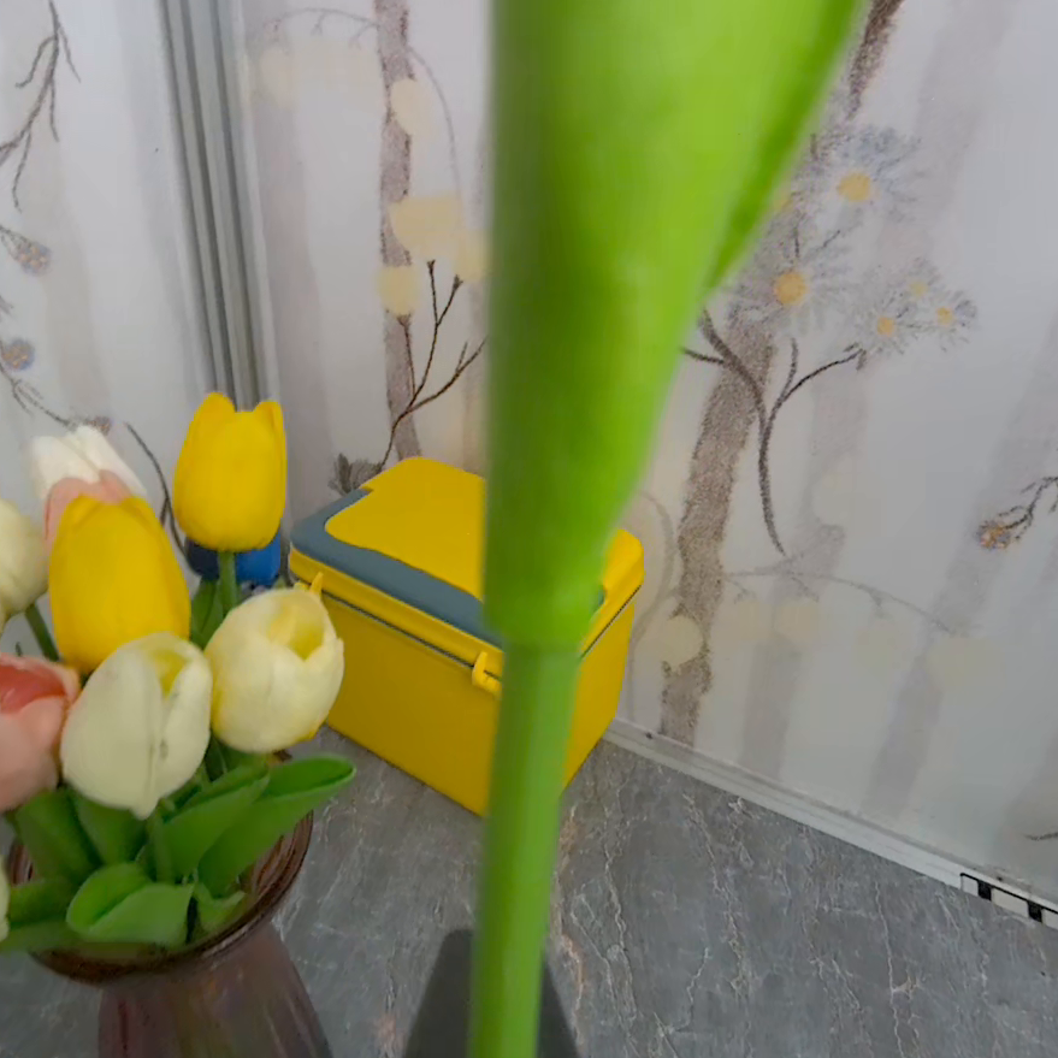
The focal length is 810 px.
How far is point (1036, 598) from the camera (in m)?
0.50
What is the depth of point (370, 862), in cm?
51.4
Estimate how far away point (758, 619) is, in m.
0.59
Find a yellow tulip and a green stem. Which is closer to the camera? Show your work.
Yellow tulip: pixel (235, 444), depth: about 23.1 cm
Green stem: pixel (500, 956), depth: about 6.2 cm
Compare the depths: 6.2 < 23.1
Answer: green stem
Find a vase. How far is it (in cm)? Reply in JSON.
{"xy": [211, 1041], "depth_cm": 28.6}
